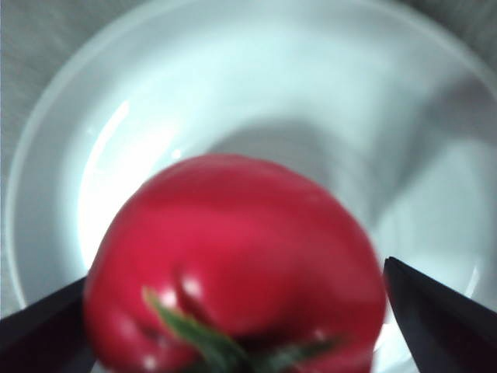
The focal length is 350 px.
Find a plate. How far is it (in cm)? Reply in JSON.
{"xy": [354, 93], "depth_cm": 12.0}
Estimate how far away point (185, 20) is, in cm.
11.1
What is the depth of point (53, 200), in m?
0.132
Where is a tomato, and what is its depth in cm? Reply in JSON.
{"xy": [242, 245], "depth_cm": 7.1}
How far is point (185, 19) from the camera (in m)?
0.111
